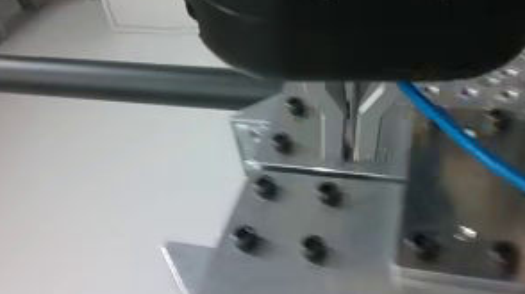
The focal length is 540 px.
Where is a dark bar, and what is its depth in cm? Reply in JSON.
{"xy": [143, 82], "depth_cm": 38.8}
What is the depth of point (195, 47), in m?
1.654
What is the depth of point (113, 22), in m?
1.778
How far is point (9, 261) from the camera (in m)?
1.136
